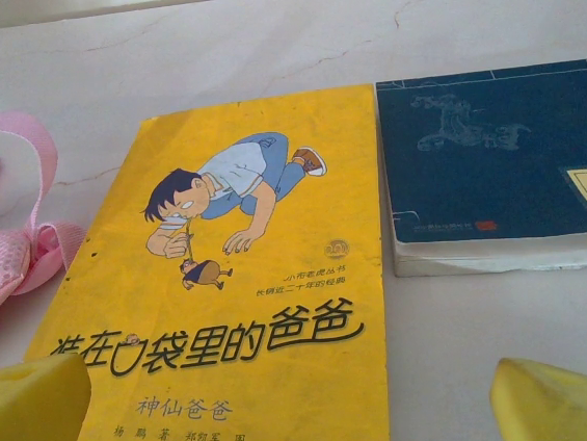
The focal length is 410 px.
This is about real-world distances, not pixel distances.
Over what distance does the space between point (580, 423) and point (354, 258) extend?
0.10 metres

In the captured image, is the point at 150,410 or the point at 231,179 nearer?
the point at 150,410

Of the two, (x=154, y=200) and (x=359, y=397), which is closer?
(x=359, y=397)

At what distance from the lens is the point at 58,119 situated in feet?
0.97

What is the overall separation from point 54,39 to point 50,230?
29.1 cm

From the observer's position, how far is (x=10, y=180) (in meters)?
0.26

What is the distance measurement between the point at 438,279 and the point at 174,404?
112mm

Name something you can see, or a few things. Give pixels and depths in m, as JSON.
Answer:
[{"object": "pink strap", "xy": [6, 251], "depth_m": 0.185}, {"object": "yellow picture book", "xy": [245, 293], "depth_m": 0.160}]

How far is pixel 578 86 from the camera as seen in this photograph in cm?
21.5

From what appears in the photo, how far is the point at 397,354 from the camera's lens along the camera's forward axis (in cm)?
15.1

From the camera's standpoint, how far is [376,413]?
12.3cm

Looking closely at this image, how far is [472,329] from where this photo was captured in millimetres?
153

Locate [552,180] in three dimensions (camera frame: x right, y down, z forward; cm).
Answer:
(11.3, -1.7, 17.9)

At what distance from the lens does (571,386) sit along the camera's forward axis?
0.250ft

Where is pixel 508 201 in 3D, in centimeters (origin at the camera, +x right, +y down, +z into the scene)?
(9.2, -0.8, 17.5)

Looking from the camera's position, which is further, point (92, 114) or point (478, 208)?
point (92, 114)

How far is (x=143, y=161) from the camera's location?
0.23 metres

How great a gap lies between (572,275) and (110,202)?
0.21m
